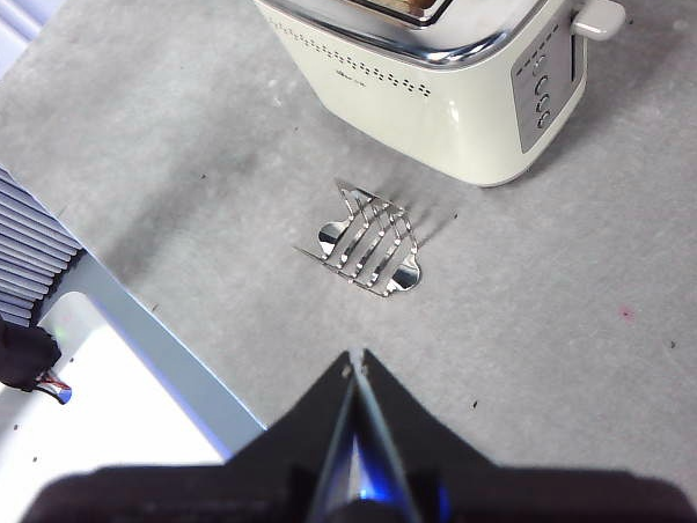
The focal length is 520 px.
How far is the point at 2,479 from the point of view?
21.98 inches

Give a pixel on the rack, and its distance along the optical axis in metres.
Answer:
[371, 242], 0.493 metres

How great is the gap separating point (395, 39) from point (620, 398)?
29.4 centimetres

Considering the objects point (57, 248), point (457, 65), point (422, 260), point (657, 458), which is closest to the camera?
point (457, 65)

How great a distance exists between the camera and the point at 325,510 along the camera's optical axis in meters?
0.082

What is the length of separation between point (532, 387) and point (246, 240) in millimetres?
313

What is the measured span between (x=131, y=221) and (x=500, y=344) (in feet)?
1.451

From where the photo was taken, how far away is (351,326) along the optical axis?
1.542ft

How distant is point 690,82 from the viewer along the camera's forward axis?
0.432m

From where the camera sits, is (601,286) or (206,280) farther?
(206,280)

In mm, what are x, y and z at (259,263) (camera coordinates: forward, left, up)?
(531, 90, -2)

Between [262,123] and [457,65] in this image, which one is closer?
[457,65]

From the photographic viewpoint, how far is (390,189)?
0.505 m

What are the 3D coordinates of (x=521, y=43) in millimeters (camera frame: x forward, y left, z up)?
(318, -105, 133)

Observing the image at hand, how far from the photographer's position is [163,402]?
1.708 ft

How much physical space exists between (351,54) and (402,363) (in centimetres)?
24.8

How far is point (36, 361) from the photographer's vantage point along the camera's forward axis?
1.883 ft

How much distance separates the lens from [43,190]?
698mm
